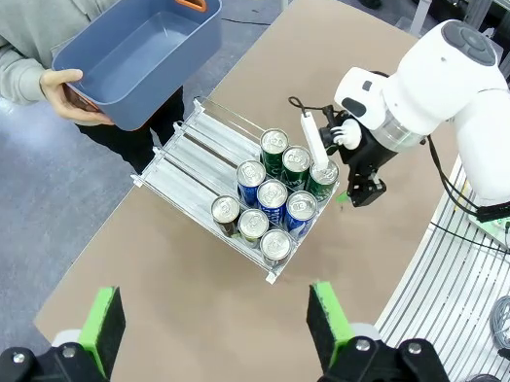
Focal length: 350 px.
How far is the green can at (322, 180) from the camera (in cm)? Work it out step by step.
Physical span ≈ 4.7 cm
Edges: (309, 177), (335, 183)
Apparent span = sqrt((335 - 309)^2 + (183 - 177)^2) = 27 px
Depth = focal length * physical span / apparent span = 350 * 4.7 / 27 = 60.9 cm
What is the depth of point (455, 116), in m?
0.326
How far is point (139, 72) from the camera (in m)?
0.647
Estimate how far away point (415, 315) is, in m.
0.706
